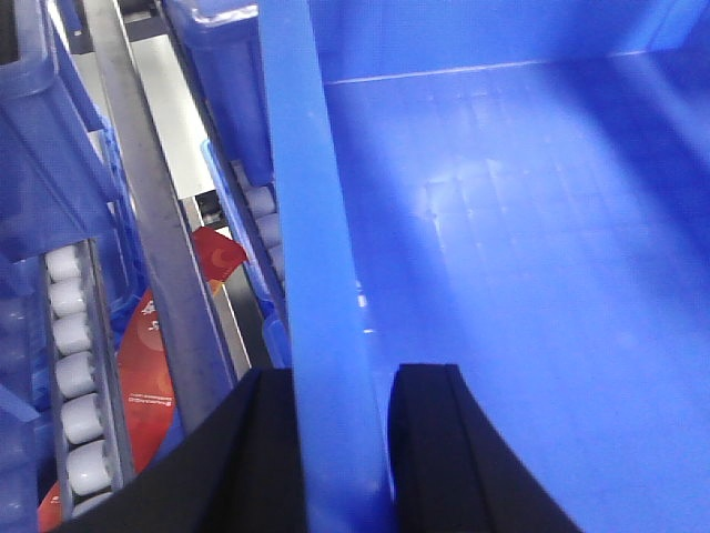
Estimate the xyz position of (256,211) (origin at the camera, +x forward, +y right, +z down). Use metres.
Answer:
(0.473, -0.073, -0.026)

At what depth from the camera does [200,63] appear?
1.151 feet

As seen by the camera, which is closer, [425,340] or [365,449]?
[365,449]

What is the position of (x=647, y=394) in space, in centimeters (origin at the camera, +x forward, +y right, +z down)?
(26.9, 14.9, 7.4)

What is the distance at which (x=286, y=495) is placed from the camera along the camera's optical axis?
81 millimetres

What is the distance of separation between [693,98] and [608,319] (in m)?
0.18

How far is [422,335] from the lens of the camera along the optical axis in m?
0.28

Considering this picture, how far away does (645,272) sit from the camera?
0.991 feet

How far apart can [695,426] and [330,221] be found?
0.769ft

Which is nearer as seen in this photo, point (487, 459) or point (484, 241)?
point (487, 459)

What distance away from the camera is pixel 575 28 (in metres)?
0.36

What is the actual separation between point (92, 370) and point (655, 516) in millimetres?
373

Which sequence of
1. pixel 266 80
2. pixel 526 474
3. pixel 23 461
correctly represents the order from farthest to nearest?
pixel 23 461
pixel 266 80
pixel 526 474

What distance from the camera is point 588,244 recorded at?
1.014 feet

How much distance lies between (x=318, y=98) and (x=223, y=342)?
0.24 metres

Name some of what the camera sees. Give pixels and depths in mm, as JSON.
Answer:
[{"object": "blue bin", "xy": [499, 222], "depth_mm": 314}]

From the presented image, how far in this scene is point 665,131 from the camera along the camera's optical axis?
35.2 cm

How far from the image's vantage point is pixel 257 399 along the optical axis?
0.329 ft
